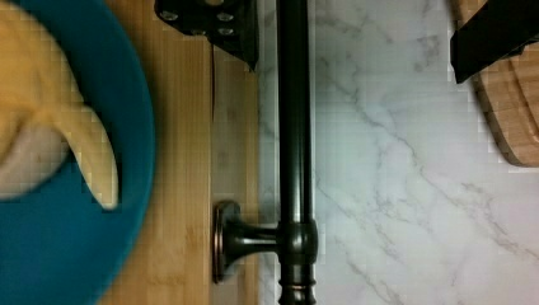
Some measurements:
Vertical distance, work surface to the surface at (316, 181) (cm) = 0.0
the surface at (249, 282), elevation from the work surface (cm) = 2.2
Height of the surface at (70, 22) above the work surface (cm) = 14.7
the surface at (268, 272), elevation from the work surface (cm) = 0.0
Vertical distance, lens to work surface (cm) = 34.4
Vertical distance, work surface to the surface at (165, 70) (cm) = 13.3
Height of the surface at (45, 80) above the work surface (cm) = 17.1
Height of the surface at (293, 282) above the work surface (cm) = 9.2
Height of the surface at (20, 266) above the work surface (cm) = 13.6
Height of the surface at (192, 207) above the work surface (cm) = 13.2
